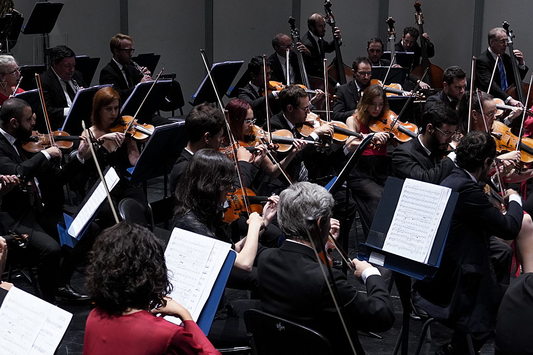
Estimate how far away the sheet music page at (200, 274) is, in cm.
422.7
